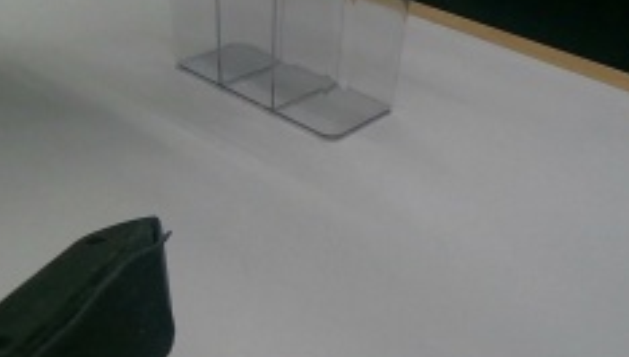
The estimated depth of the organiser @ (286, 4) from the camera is 288mm.
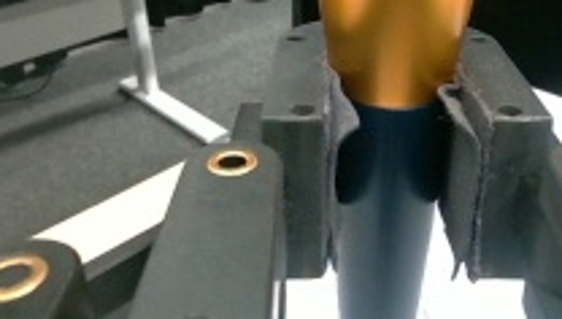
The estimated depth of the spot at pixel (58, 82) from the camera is 2061mm.
